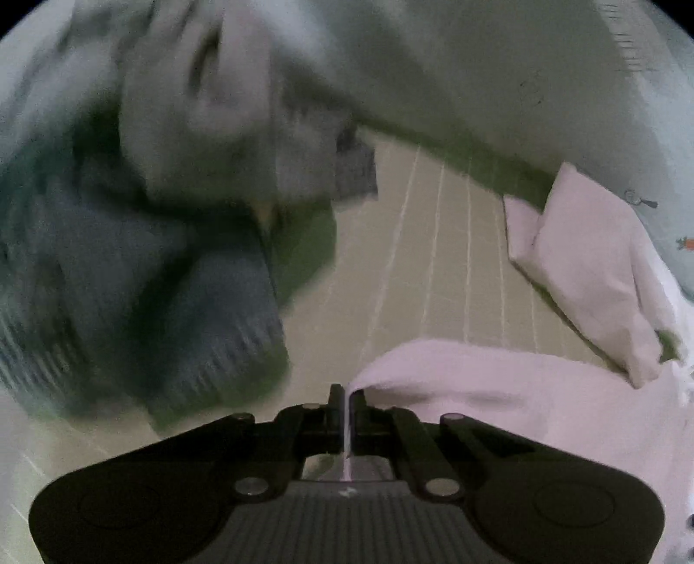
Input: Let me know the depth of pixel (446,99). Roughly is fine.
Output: 0.31m.
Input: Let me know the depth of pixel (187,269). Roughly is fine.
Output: 0.15m.
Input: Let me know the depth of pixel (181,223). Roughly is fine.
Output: 0.14m.
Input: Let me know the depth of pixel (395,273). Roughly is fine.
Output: 0.27m.
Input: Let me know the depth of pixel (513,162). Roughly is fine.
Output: 0.35m.
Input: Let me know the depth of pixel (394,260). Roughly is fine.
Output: 0.28m.
